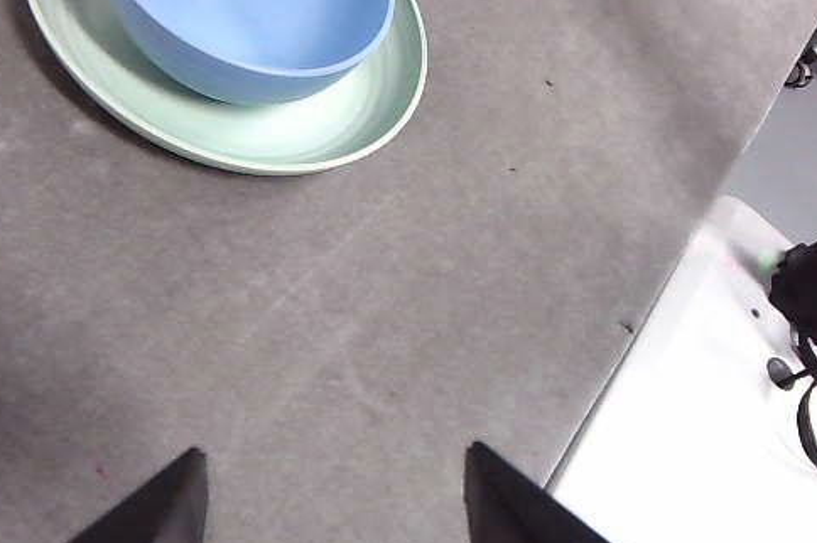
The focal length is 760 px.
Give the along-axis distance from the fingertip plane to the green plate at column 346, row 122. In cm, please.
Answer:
28.8
